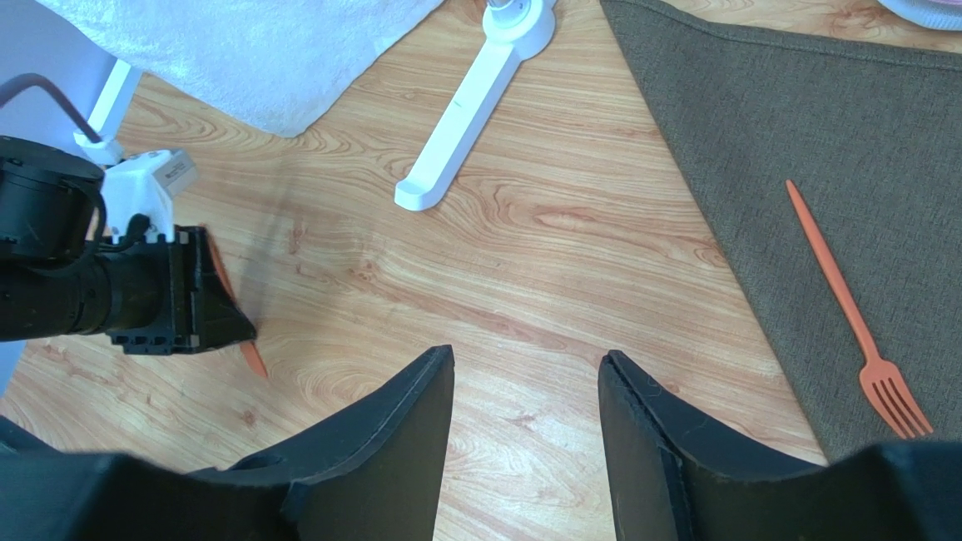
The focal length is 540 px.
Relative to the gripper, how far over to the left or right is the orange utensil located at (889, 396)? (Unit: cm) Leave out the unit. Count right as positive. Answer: 22.2
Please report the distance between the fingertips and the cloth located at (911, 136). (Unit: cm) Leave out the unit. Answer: 34.8
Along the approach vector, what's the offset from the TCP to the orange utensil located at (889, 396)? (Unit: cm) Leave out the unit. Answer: 7.9
